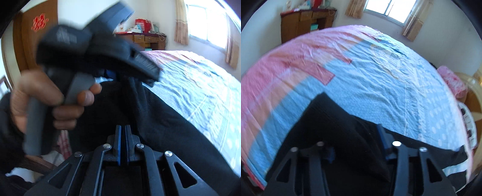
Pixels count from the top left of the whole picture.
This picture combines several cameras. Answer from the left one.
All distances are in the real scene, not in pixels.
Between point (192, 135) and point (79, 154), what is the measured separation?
0.544ft

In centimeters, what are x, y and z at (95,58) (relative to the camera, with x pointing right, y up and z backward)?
(-1.9, 3.4, -6.1)

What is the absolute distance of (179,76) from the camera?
0.319 meters

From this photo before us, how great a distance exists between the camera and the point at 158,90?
9.71 inches

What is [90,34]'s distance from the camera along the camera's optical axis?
5.5cm

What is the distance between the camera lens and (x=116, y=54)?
6.2 centimetres

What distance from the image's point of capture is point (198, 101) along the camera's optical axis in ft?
0.686

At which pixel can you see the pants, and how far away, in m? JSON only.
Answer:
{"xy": [158, 123], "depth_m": 0.150}

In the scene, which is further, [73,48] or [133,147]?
[133,147]

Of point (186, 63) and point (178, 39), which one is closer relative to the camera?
point (186, 63)

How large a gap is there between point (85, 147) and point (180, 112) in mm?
211

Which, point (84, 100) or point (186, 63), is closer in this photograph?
point (84, 100)

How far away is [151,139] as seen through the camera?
128 mm

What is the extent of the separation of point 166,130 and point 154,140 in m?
0.029

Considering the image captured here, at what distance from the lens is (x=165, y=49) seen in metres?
1.984

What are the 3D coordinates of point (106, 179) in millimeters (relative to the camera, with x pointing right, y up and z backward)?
(-21, -103, -93)

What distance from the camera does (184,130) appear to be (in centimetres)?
12.7

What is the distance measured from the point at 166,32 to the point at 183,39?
1.775 ft
